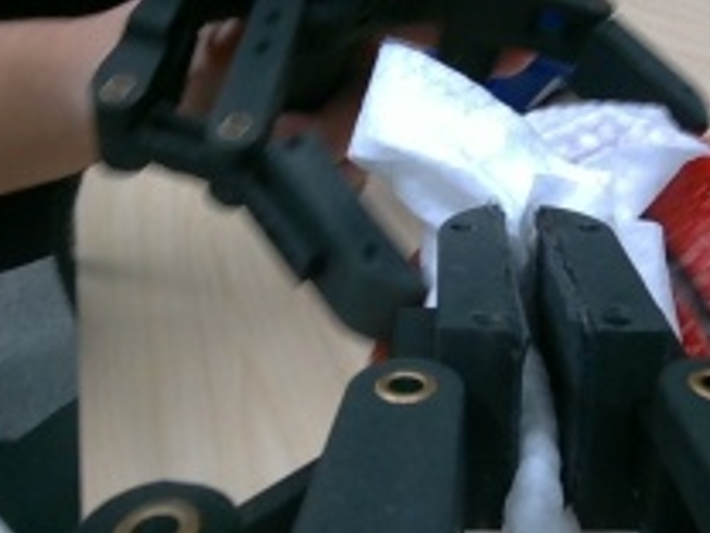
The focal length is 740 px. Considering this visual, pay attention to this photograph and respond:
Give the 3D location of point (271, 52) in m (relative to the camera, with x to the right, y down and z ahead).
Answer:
(-0.017, -0.043, 0.151)

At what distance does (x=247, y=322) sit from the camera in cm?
32.8

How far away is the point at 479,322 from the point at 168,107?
0.10 metres

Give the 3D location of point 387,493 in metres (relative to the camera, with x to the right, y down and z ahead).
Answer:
(0.003, 0.017, 0.056)

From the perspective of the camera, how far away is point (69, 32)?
266 millimetres

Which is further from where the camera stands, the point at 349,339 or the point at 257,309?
the point at 257,309

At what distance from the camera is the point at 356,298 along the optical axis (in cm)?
12.6

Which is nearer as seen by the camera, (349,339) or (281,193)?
(281,193)

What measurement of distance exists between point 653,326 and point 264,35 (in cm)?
11.1

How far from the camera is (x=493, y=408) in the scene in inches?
2.98

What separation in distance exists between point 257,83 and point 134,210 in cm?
30.5

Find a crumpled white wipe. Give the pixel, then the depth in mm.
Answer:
(483, 141), 96 mm

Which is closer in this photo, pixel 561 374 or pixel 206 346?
pixel 561 374

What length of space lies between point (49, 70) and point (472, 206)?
0.710ft

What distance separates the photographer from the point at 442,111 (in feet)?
0.33

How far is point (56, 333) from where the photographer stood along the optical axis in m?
1.41

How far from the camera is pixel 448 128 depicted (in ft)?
0.32

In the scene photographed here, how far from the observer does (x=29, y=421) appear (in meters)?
1.26
